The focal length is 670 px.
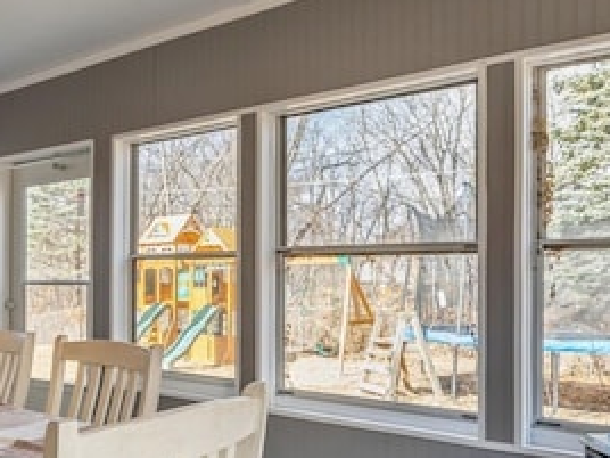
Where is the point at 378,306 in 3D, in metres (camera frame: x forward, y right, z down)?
(3.01, 0.29, 0.34)

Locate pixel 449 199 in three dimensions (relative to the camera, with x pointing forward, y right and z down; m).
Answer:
(2.89, 0.54, -0.10)

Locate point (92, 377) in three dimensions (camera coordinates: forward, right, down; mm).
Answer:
(2160, -726, 507)

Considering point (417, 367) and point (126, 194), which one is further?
point (126, 194)

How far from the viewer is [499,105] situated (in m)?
2.76

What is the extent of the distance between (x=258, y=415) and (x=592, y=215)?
1857 mm

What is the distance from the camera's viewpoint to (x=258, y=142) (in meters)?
3.24

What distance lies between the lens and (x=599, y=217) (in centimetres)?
264

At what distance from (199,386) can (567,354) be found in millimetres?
1661

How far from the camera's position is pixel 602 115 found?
2.68 metres

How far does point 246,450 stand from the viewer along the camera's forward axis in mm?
1144

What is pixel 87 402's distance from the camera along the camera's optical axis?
2.15m

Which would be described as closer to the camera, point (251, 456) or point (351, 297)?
point (251, 456)

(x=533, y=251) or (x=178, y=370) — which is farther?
(x=178, y=370)

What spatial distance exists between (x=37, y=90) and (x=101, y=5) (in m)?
1.12

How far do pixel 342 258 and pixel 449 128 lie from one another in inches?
26.5

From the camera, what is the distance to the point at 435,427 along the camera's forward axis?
9.10 feet

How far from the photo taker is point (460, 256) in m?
2.84

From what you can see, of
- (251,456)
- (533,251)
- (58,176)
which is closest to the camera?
(251,456)

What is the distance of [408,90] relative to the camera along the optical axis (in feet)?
9.81

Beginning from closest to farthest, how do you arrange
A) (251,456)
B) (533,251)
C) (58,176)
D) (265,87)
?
(251,456), (533,251), (265,87), (58,176)

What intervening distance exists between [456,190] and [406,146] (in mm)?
288

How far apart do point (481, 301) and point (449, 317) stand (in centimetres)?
18
